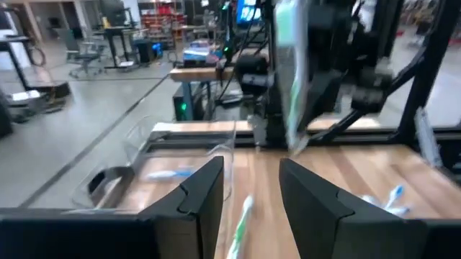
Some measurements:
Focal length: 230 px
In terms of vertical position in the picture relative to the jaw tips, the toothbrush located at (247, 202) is further down.
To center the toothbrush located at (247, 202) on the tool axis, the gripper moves 2 cm right and 23 cm down.
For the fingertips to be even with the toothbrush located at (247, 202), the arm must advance 29 cm.
